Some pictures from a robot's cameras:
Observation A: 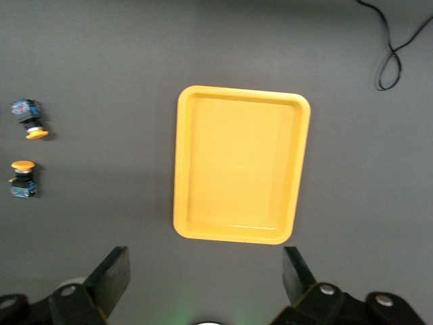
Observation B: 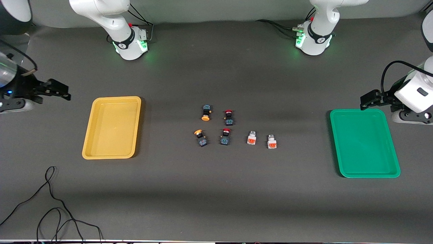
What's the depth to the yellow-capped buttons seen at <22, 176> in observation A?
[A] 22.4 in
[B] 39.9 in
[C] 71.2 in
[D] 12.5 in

[A]

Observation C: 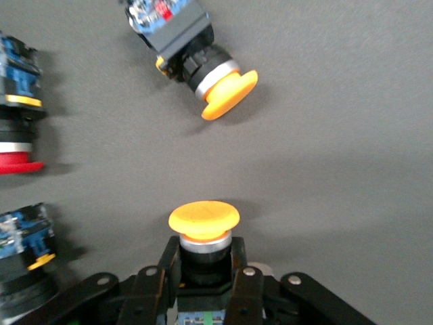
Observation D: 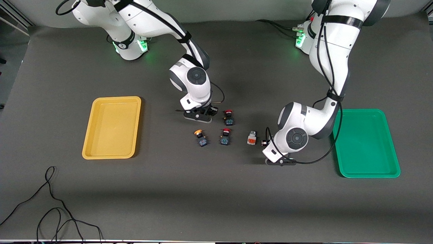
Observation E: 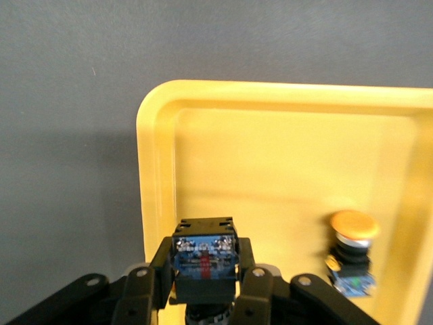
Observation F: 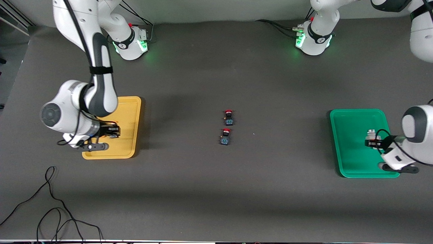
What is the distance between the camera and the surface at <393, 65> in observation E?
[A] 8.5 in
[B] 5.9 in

[A]

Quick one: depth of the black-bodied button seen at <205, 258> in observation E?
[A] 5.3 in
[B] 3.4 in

[A]

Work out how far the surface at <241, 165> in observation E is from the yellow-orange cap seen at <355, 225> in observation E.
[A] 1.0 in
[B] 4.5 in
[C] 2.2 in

[B]

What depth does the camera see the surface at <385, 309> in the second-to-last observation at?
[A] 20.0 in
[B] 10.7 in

[B]

